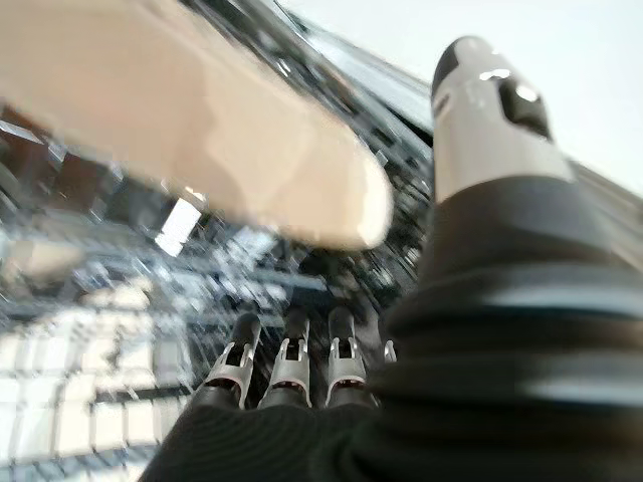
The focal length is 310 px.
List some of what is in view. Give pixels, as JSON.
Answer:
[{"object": "beige plate", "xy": [201, 131]}]

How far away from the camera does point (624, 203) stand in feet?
0.565

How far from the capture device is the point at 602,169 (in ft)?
0.579

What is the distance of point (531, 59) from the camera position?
0.211 meters

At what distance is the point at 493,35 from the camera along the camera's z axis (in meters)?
0.234

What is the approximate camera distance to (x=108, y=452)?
338 mm

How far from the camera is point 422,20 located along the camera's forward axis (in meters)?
0.284

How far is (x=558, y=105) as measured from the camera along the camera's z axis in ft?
0.643

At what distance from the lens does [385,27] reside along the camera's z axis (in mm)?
320
